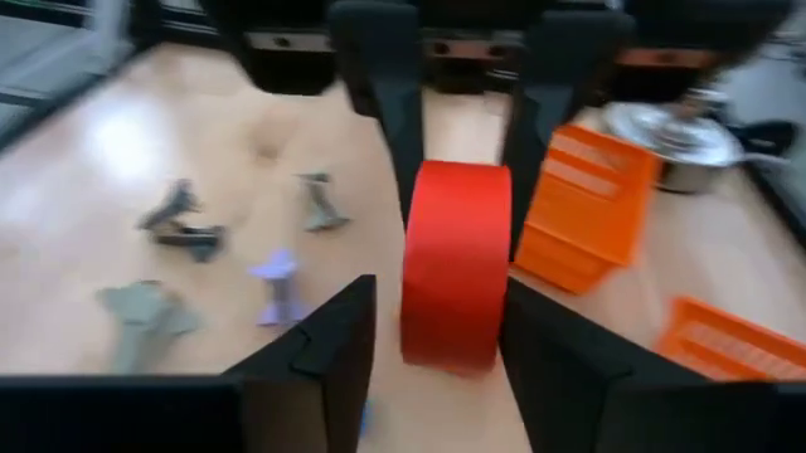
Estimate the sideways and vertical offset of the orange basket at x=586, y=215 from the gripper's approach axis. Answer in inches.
right: 6.1 inches / down: 2.6 inches
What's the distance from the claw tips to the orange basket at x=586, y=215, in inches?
11.9 inches
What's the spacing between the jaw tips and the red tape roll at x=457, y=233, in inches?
0.9 inches
